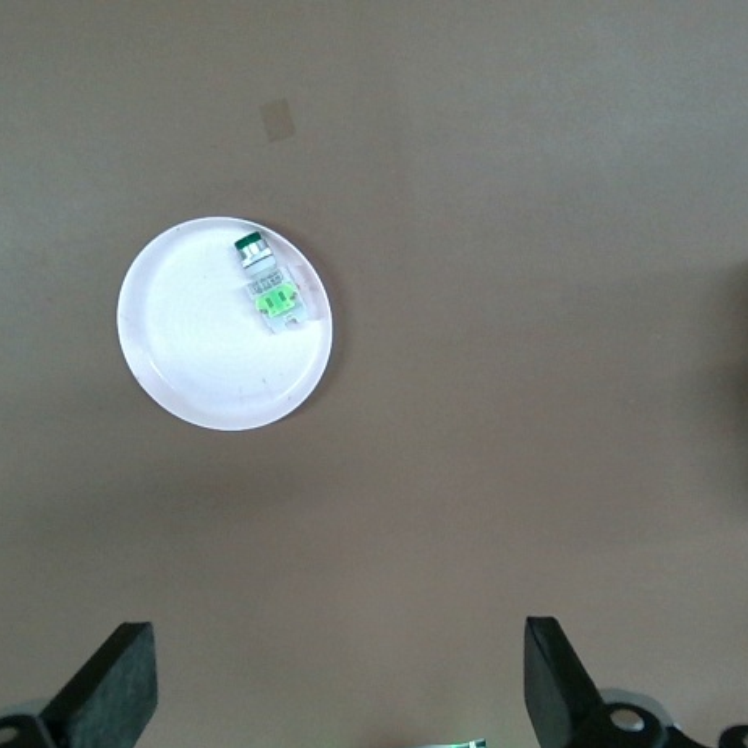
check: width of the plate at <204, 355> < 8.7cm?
No.
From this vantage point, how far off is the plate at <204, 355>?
~56.0cm.
